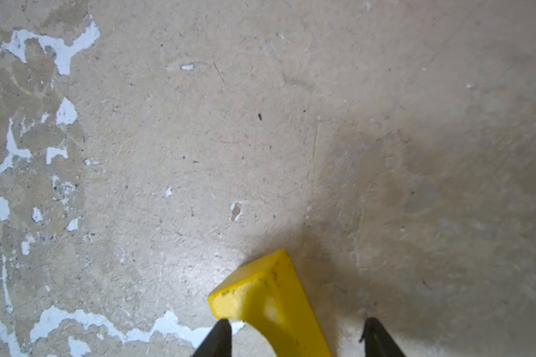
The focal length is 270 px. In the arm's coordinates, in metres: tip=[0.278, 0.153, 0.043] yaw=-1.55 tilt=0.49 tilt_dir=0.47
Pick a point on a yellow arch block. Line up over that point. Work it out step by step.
Yellow arch block: pixel (287, 338)
Going straight down, the gripper lands at: (297, 325)
Offset right in the image ≈ -0.003 m
Offset up in the image ≈ -0.004 m
Image right, in the arm's axes = (cos(yaw), sin(yaw)) = (cos(-1.55), sin(-1.55)) = (0.021, -1.000)
Image up, in the arm's axes = (-sin(yaw), cos(yaw)) = (1.000, 0.021)
Move = offset right × image right + offset up × image up = -0.003 × (0.021, -1.000) + (-0.004) × (1.000, 0.021) = (-0.004, 0.003) m
Target = tip + move = (0.278, 0.153) + (-0.004, 0.003) = (0.274, 0.156) m
Distance to move = √((-0.004)² + 0.003²) = 0.005 m
Lined up before moving (within 0.02 m)? 0.005 < 0.02, so yes
